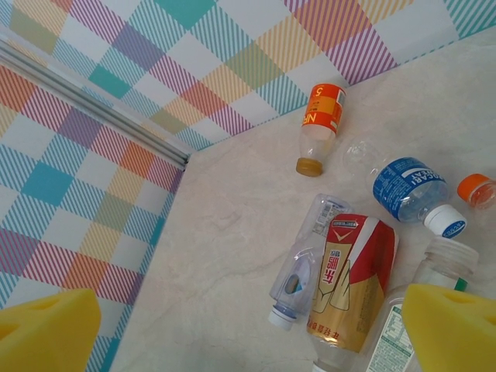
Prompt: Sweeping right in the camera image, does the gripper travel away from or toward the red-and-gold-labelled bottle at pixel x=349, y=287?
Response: Toward.

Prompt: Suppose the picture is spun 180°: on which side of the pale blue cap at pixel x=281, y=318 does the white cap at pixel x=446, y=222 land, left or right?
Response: Left.

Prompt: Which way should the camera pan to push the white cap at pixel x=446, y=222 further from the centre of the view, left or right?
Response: Left.

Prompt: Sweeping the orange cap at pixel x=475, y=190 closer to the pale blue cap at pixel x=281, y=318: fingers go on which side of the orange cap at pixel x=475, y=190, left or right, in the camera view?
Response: Right.

